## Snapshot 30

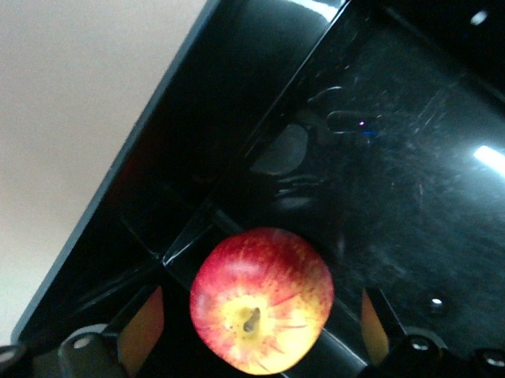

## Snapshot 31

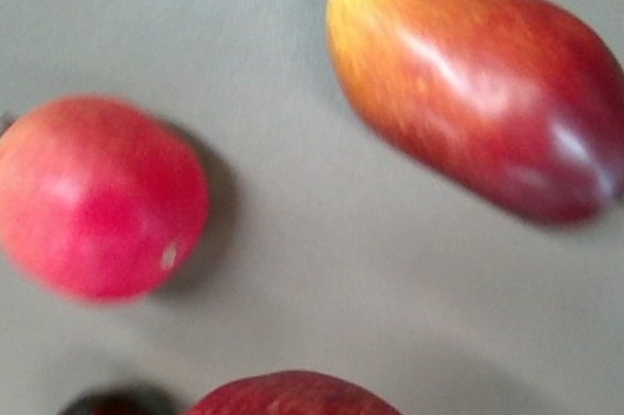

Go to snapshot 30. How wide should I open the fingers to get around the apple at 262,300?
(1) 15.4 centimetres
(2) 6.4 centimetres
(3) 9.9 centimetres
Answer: (2)
